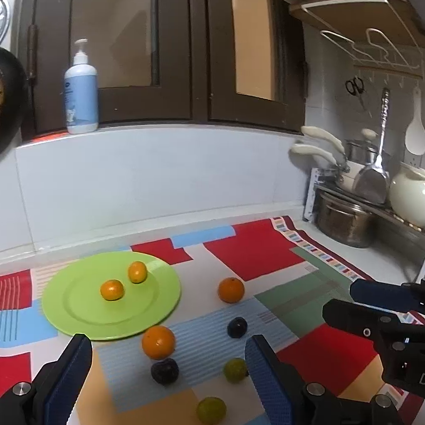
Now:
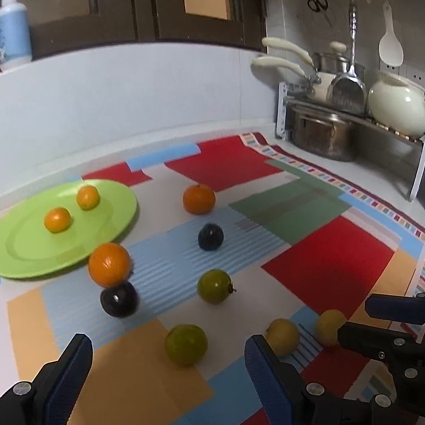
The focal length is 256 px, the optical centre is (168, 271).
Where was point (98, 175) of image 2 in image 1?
[145, 248]
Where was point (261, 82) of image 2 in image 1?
[296, 167]
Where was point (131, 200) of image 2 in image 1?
[175, 284]
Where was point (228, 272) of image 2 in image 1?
hidden
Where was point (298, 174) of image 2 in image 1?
[318, 264]
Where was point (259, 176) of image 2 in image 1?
[283, 266]
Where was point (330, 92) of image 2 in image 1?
[356, 182]
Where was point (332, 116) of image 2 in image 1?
[355, 207]
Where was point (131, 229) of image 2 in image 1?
[174, 310]
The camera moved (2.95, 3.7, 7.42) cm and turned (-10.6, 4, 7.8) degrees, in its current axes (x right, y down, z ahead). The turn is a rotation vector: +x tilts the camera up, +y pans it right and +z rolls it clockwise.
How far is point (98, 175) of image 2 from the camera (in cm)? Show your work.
Same point in image 1: (145, 248)
Lens distortion: too large to triangulate
Depth ≈ 41.1 cm
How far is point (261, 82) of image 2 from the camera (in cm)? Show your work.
Same point in image 1: (296, 167)
Lens distortion: too large to triangulate
Depth ≈ 47.8 cm
